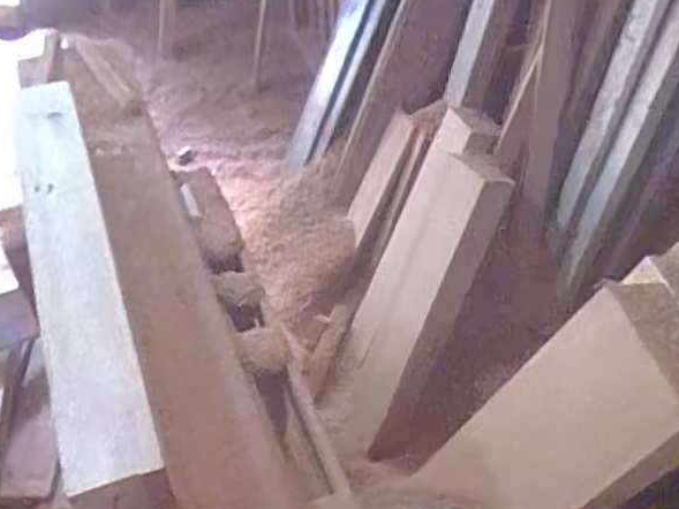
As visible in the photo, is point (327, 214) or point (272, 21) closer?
point (327, 214)

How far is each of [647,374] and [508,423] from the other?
9.46 inches

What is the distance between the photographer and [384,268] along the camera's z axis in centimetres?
136.8

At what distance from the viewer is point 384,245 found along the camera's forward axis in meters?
1.34

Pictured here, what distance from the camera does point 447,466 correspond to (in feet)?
3.57

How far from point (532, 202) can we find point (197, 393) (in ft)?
2.67

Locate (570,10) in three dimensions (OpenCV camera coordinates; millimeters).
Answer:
(332, -350, 1071)

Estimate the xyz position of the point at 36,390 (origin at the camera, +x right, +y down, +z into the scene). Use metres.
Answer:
(-0.553, 0.250, 1.374)

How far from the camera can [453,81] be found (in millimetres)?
1514

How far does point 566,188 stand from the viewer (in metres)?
1.26

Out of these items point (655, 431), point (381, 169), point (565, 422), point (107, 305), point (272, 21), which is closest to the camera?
point (107, 305)

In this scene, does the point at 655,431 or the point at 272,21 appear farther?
the point at 272,21

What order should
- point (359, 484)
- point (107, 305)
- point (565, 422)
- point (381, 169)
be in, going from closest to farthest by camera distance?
point (107, 305) → point (565, 422) → point (359, 484) → point (381, 169)

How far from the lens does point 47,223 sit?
730 mm

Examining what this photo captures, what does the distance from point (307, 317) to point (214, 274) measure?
0.59 meters

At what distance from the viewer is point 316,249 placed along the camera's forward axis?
1440 millimetres

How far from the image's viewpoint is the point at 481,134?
3.680 ft

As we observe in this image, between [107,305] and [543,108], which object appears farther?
[543,108]

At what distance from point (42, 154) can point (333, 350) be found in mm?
718

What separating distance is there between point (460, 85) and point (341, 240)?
0.42 metres

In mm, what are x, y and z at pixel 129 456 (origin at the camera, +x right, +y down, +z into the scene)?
(-157, 151, 556)

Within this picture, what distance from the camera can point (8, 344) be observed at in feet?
4.53

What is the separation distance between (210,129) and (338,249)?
0.70 meters
